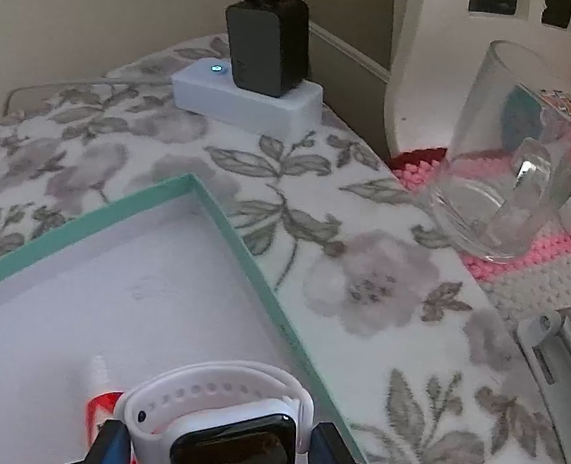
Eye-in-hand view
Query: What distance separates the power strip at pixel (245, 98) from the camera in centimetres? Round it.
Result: The depth is 27 centimeters.
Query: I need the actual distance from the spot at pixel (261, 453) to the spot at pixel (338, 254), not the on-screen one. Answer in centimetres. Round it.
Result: I get 13 centimeters.
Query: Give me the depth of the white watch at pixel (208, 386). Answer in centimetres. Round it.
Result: Estimated at 12 centimeters.
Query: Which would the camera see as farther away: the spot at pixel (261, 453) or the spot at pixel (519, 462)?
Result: Probably the spot at pixel (519, 462).
